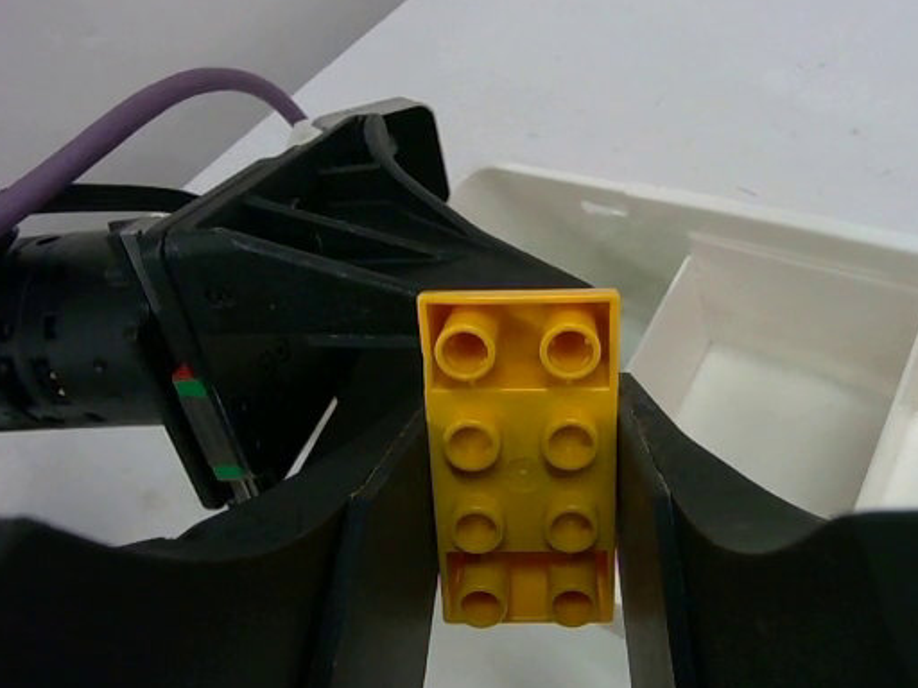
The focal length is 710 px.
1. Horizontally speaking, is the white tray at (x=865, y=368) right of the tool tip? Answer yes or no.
Yes.
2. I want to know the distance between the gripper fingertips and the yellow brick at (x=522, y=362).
34 mm.
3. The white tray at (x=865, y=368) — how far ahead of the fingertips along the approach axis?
75 mm.
